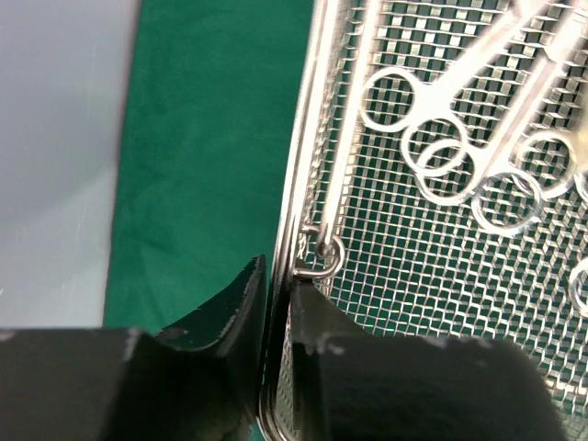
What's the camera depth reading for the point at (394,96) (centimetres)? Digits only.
15.9
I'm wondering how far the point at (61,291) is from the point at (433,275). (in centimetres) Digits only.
22.1
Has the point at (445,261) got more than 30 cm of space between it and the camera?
no
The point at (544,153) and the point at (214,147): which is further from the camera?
point at (214,147)
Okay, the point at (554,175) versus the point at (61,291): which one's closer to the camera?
point at (554,175)
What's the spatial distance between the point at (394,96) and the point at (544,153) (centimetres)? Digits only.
7.0
